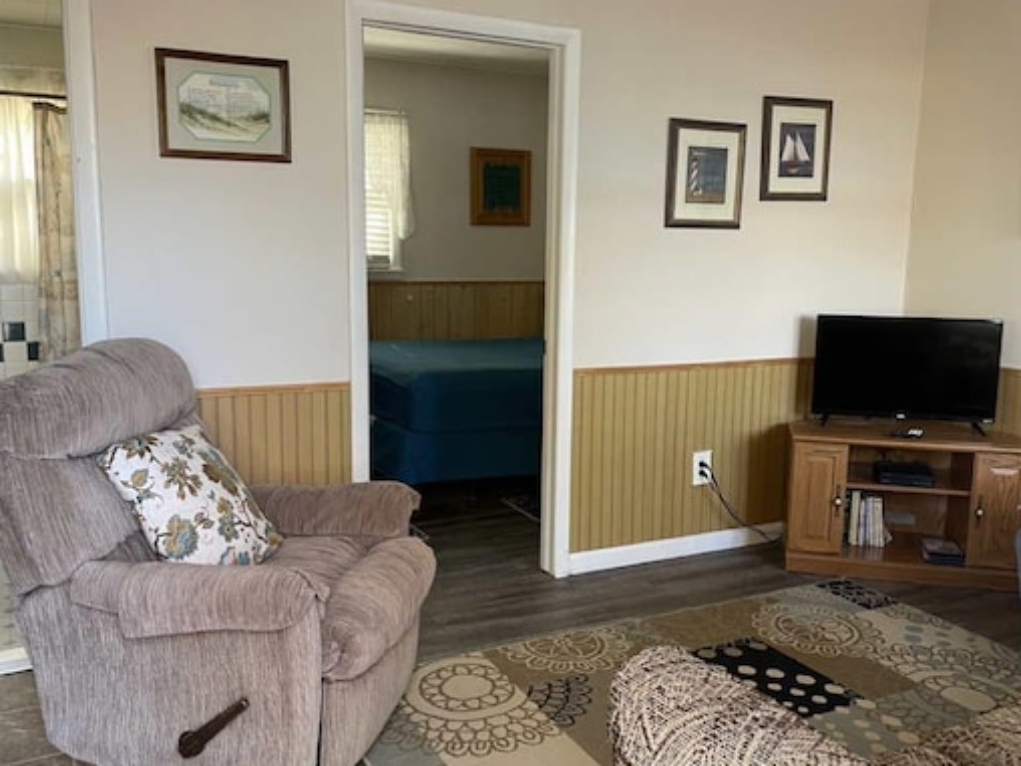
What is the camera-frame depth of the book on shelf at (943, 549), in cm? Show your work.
Edges: (921, 551), (964, 552)
Real size across the line of sight ≈ 18.1 cm
Apparent size = √((964 - 921)² + (552 - 551)²) = 43 px
Focal length ≈ 950 px
Depth = focal length × real size / apparent size = 950 × 18.1 / 43 = 399.9 cm
